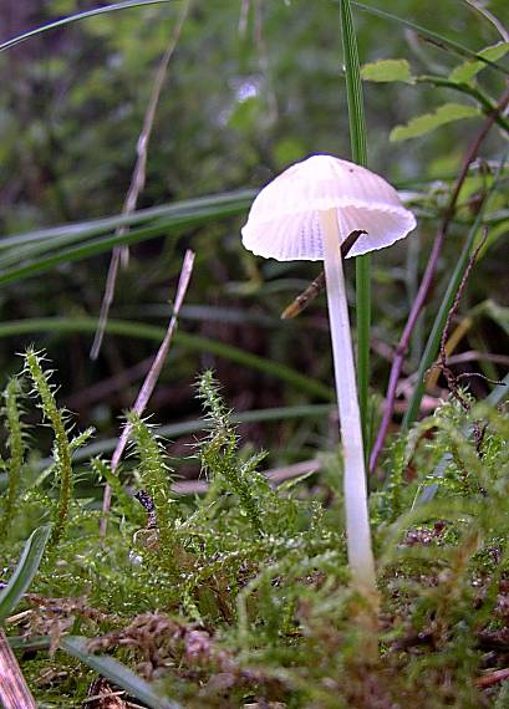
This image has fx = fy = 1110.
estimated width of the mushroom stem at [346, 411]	0.2 centimetres
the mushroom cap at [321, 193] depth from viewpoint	12.1 centimetres
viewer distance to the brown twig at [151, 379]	15.7 centimetres
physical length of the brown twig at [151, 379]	4.1 centimetres
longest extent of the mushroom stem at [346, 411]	4.3 centimetres
